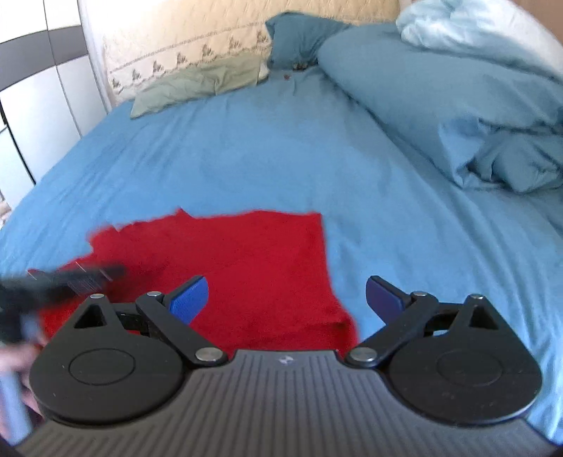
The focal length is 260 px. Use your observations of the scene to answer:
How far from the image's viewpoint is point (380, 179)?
1.126 feet

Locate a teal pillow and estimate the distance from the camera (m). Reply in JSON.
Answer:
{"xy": [295, 38], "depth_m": 0.990}

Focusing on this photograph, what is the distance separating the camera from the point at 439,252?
242mm

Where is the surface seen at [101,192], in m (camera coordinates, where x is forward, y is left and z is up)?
(0.475, 0.411, 0.072)

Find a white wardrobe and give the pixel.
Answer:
(35,88)

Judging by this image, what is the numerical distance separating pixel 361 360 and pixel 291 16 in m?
1.407

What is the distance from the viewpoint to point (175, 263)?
28.9 centimetres

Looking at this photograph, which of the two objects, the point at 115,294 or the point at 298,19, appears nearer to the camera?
the point at 115,294

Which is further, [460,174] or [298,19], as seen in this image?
[298,19]

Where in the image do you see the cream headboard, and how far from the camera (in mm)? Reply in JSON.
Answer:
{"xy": [210, 31], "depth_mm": 1077}

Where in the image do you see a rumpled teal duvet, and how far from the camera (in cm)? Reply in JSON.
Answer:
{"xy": [439, 88], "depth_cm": 30.4}

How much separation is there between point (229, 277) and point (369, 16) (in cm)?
146.3

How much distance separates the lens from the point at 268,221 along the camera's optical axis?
0.323 m

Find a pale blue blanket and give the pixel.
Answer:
(457, 27)

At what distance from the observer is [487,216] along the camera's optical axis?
0.848 feet

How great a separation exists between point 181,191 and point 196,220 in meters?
0.101

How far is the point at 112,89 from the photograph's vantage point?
3.931 ft

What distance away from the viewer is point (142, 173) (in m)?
0.503

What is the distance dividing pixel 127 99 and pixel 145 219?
53.77 inches

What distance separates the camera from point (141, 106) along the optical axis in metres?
0.902

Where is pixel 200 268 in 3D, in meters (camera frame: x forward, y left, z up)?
(0.279, 0.095, -0.048)

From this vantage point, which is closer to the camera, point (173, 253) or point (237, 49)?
point (173, 253)

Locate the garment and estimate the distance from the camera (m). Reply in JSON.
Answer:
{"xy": [246, 264], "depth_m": 0.272}
